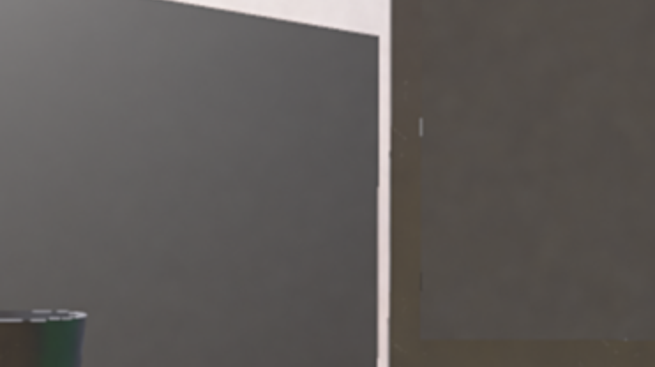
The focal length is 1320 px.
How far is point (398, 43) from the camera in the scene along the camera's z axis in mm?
388

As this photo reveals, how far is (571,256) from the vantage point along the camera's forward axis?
1.264 ft

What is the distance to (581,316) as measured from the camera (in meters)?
0.39

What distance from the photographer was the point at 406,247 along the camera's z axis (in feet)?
1.26

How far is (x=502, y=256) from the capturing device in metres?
0.39

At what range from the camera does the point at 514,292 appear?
1.262ft
